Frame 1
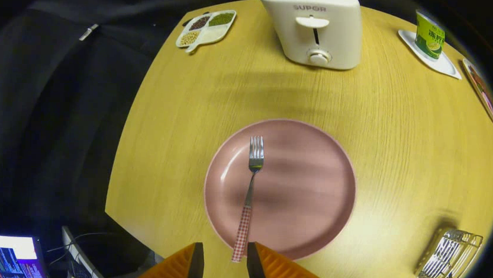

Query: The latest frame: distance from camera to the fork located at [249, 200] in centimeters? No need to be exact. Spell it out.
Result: Twenty-seven centimetres.
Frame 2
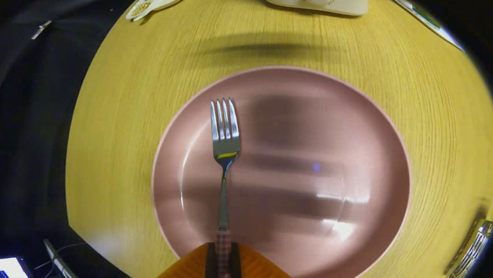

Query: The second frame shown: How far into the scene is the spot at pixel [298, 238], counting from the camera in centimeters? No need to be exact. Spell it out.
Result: Fourteen centimetres.
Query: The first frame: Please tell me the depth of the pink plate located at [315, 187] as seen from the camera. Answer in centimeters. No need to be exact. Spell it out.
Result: Twenty-four centimetres.
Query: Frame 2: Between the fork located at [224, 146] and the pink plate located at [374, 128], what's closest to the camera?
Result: The pink plate.
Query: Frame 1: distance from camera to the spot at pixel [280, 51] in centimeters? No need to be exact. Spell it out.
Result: Thirty-four centimetres.
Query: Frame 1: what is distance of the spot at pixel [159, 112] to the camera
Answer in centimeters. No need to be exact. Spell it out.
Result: Forty-one centimetres.
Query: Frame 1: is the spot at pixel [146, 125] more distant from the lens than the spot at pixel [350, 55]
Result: Yep.
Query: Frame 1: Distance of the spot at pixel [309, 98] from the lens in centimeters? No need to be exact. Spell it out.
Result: Twenty-nine centimetres.
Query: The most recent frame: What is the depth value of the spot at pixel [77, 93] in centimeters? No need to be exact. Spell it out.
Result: Fifty-four centimetres.
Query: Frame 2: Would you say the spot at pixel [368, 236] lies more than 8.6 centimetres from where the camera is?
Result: Yep.
